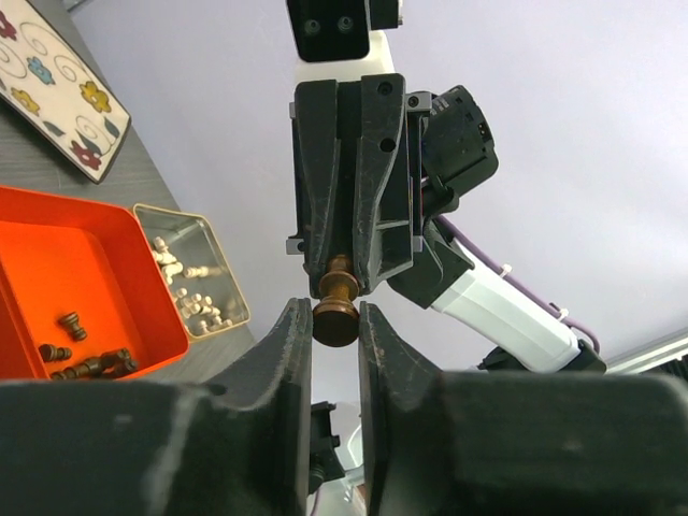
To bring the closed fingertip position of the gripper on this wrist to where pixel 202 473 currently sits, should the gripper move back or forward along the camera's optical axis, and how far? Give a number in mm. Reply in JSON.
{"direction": "back", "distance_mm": 110}

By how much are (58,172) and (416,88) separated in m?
0.535

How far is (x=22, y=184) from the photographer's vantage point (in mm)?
431

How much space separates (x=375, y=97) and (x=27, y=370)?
0.304 metres

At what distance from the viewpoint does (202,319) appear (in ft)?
1.986

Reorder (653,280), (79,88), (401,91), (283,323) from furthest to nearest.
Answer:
(653,280) → (79,88) → (401,91) → (283,323)

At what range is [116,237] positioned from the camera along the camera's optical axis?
49.0 centimetres

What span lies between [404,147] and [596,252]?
2.167ft

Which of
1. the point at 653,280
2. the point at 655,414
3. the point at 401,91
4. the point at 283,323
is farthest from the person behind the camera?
the point at 653,280

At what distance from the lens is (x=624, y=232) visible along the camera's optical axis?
72.7 cm

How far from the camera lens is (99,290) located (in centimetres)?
46.1

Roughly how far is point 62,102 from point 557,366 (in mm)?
664

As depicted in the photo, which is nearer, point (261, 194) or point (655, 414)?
point (655, 414)

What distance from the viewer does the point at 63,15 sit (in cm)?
67.1

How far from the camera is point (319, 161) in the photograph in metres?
0.200

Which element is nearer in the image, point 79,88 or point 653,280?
point 79,88

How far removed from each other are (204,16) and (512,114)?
21.31 inches

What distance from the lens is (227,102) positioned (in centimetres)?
72.6

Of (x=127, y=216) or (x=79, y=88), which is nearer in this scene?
(x=127, y=216)

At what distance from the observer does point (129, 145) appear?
2.186ft

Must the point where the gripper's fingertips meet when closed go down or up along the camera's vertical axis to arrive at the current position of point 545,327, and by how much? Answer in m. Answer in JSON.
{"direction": "down", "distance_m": 0.046}

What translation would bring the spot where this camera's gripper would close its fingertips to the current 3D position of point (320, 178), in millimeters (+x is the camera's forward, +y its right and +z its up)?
(44, -8, 55)

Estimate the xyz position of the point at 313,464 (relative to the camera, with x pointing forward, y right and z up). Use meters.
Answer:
(0.462, -0.035, -0.225)

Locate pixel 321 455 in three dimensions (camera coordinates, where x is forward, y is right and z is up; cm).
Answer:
(45.9, -2.5, -21.3)

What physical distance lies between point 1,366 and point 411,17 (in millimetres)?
704

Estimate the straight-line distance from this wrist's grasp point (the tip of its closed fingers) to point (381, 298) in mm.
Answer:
649

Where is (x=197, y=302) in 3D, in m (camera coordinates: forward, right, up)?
(0.590, -0.207, -0.059)
